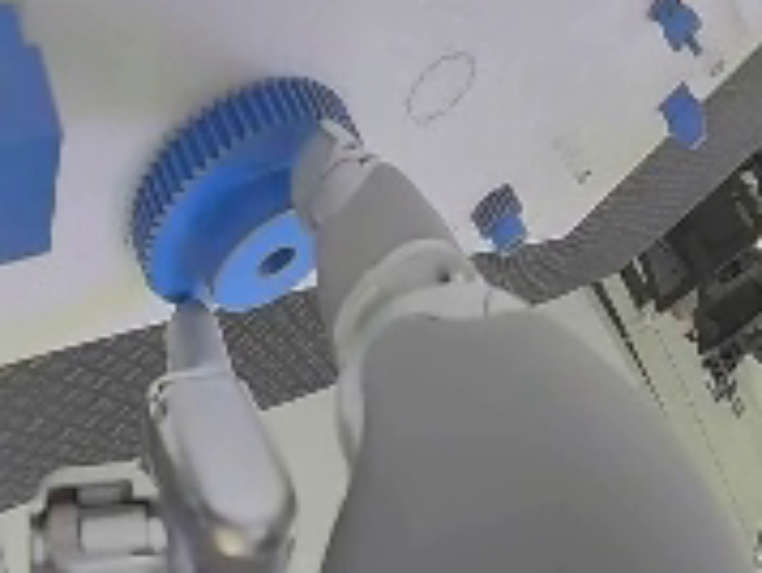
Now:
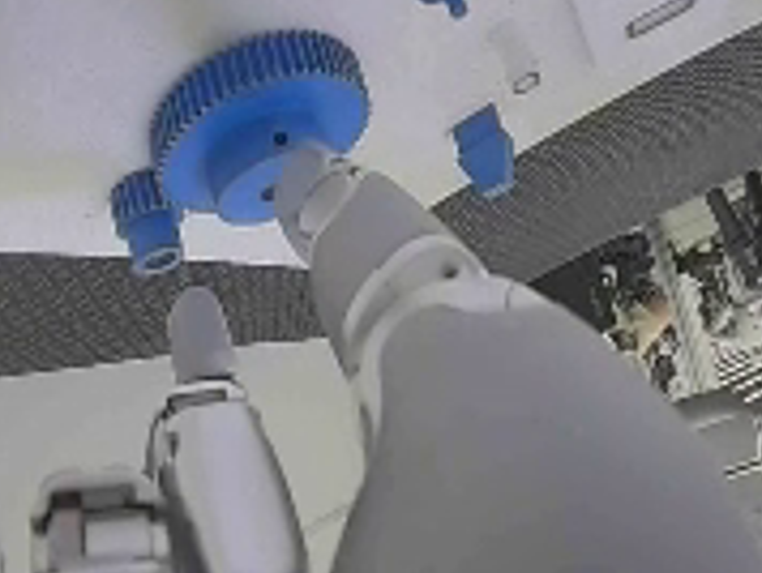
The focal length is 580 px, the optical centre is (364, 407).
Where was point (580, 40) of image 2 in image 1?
[737, 23]
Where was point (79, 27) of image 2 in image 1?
[498, 107]
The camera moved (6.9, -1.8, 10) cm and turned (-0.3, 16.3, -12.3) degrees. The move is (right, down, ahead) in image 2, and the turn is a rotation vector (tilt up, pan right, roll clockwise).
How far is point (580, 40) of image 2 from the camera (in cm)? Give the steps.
Match in image 1: (737, 23)
Lens distortion: too large to triangulate
Depth ≈ 18.1 cm
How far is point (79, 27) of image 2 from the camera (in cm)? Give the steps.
Match in image 1: (498, 107)
Lens distortion: too large to triangulate
Depth ≈ 10.4 cm
